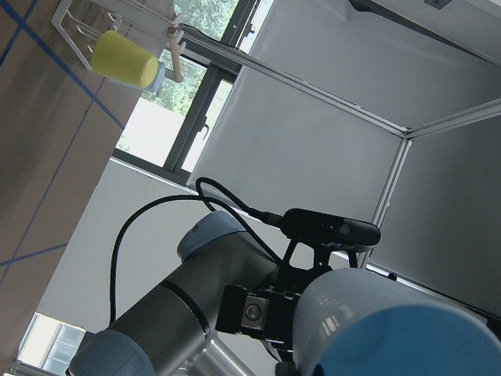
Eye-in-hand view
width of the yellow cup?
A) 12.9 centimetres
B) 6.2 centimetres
B

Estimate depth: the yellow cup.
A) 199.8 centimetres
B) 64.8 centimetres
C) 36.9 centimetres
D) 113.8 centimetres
B

